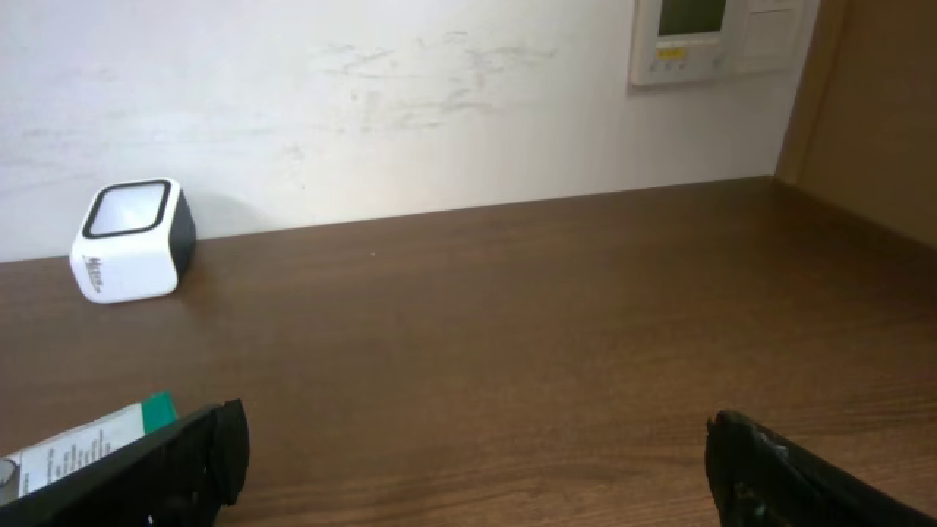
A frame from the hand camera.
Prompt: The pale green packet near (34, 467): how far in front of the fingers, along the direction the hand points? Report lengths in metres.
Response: That'd be 0.132 metres.

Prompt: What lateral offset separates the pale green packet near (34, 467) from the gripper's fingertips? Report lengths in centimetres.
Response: It comes to 25.8 centimetres left.

